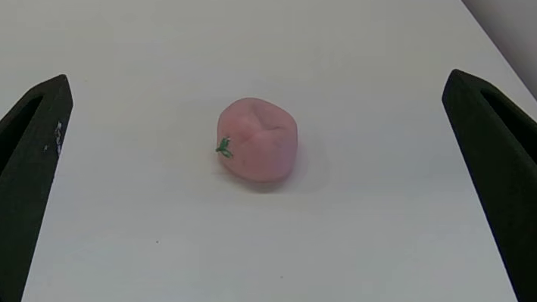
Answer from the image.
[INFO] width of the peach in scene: 5.3 centimeters
